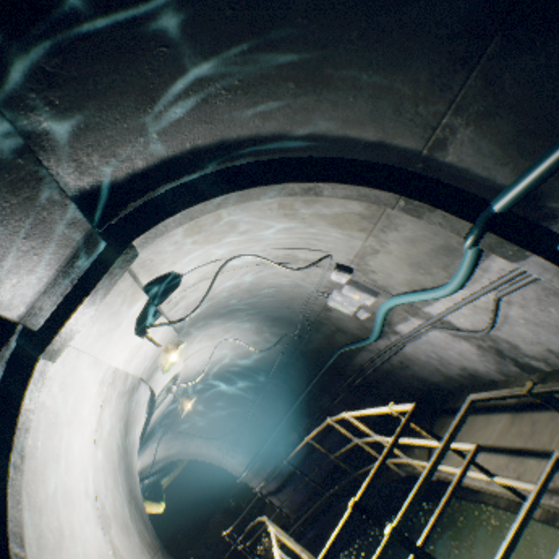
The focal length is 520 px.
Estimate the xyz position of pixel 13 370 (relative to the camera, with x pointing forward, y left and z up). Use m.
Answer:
(3.45, 1.90, -0.65)

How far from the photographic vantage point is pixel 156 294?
584 centimetres

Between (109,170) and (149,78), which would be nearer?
(149,78)

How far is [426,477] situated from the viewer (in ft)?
10.5

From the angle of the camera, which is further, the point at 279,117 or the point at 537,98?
the point at 279,117

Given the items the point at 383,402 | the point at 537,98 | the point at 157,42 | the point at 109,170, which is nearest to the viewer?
the point at 157,42

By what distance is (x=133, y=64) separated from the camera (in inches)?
98.2

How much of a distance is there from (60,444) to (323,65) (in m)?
4.13

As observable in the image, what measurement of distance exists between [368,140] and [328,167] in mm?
379

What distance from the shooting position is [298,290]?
26.1 ft

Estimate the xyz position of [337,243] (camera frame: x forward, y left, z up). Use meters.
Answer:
(5.82, -0.58, 0.41)

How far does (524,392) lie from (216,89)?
2.22m

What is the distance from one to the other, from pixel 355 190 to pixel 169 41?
1.99 meters

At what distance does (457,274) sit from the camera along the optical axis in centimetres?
495

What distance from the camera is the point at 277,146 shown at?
12.6 feet

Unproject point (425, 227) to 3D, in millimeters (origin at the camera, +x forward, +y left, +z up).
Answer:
(4770, -1205, 467)

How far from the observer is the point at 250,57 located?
9.24 feet

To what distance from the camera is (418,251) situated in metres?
5.26

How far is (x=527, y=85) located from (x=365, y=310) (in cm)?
486

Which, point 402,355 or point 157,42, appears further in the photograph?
point 402,355

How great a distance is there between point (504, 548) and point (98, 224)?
313cm

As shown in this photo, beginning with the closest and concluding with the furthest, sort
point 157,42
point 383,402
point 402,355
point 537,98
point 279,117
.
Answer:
1. point 157,42
2. point 537,98
3. point 279,117
4. point 402,355
5. point 383,402

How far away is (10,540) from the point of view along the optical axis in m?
3.21
